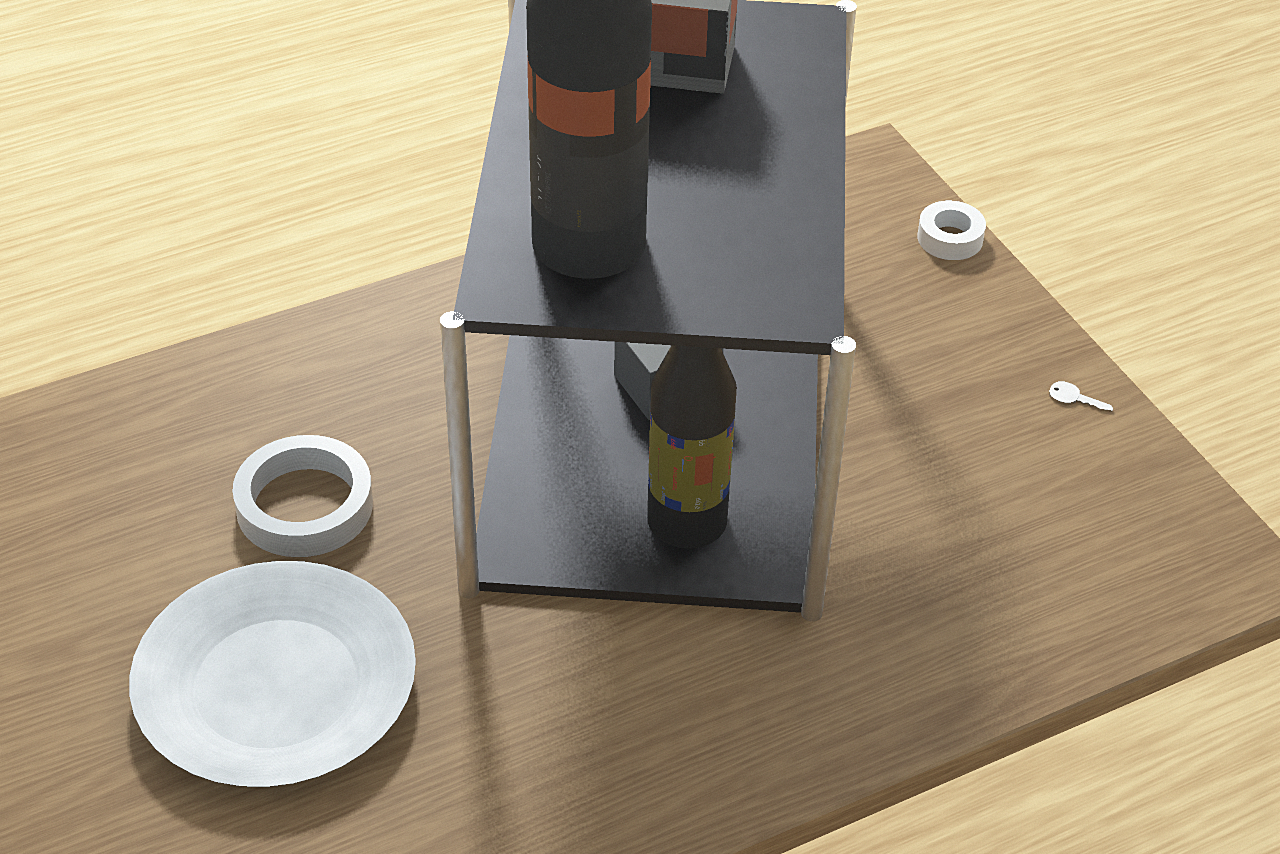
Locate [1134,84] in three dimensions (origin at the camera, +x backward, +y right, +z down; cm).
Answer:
(-315.0, 73.2, -50.7)

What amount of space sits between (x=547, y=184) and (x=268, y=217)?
1626 mm

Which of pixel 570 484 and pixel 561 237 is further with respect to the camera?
pixel 570 484

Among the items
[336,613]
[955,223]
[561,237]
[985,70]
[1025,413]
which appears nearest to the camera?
[561,237]

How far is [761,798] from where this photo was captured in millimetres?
1429

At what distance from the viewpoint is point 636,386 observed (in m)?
1.659

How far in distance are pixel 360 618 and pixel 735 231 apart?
1.266 ft

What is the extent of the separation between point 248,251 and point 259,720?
148.2cm

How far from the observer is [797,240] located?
4.657 ft

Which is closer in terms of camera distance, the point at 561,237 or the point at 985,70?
the point at 561,237

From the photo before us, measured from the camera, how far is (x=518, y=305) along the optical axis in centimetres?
137.0

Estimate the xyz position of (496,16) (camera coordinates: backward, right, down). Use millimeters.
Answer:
(-3242, -219, -625)

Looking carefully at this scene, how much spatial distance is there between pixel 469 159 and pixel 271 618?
156.3cm

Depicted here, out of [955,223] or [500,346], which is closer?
[500,346]

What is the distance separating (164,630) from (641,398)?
0.407m

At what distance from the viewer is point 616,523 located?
158.5 cm

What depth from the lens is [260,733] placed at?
4.770ft

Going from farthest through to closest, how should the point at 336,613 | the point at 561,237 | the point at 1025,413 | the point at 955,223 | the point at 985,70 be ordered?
1. the point at 985,70
2. the point at 955,223
3. the point at 1025,413
4. the point at 336,613
5. the point at 561,237

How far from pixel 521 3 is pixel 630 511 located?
1.285 ft

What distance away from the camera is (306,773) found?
1414mm

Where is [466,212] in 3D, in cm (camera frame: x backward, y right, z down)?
(-291.8, -23.8, -29.4)

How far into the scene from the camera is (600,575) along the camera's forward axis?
1.550m

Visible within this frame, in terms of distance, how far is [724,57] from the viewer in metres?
1.507
